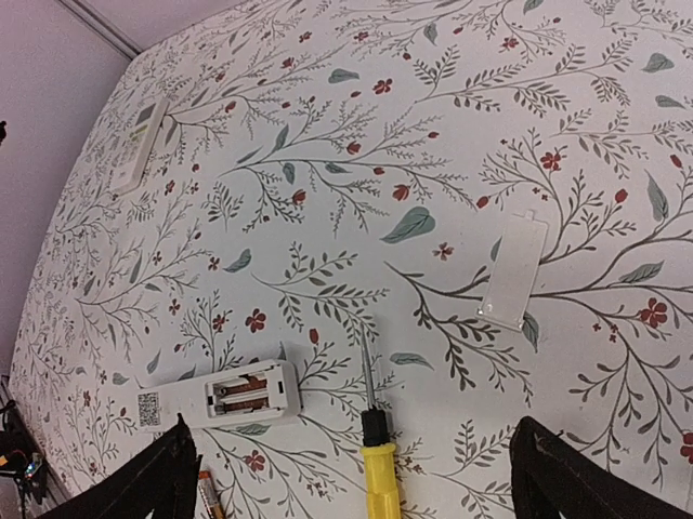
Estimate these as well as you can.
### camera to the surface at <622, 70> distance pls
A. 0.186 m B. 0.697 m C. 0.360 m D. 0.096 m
A.

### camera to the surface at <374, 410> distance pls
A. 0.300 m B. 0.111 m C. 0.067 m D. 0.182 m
D.

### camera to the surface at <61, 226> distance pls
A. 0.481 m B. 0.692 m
A.

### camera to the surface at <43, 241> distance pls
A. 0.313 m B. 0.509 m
B.

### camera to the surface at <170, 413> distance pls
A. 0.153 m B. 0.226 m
B.

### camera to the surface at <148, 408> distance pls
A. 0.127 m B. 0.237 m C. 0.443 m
B.

